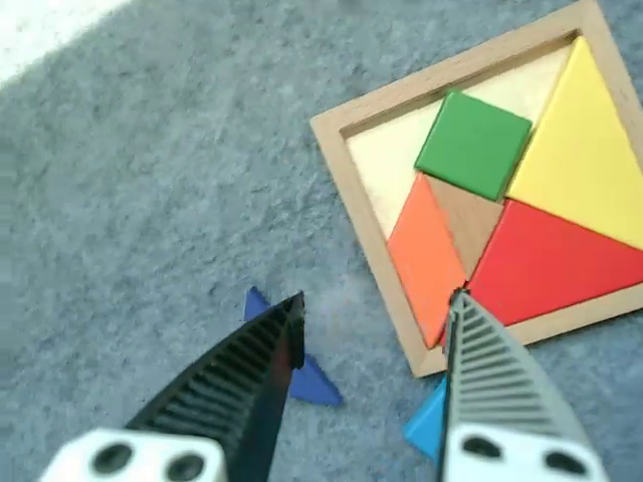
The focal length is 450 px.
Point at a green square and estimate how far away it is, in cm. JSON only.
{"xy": [472, 150], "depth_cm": 18.1}
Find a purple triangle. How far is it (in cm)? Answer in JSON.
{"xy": [311, 387], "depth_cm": 19.8}
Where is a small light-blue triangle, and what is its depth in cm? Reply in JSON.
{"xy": [423, 431], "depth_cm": 19.1}
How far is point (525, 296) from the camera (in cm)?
18.3
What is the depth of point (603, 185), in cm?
17.6
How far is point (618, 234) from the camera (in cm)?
17.7
